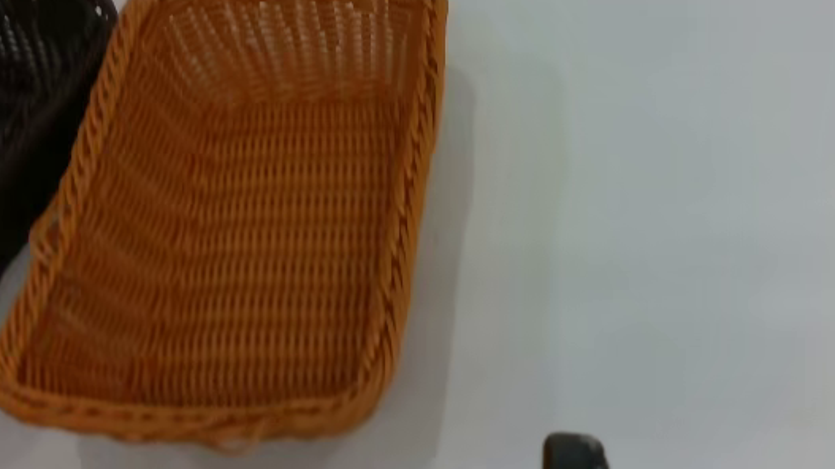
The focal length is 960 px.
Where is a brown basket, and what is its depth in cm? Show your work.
Position in the image: (213, 300)
Endpoints: (69, 168), (418, 226)
Size in pixels = √((418 - 69)² + (226 - 168)²) = 354 px
True size ≈ 20.0 cm
Depth = focal length · true size / size in pixels = 960 · 20.0 / 354 = 54.2 cm
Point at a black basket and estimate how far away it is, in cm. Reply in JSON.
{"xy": [48, 22], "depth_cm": 65.5}
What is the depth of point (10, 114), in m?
0.677
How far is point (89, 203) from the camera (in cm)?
53.0
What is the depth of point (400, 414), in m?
0.516
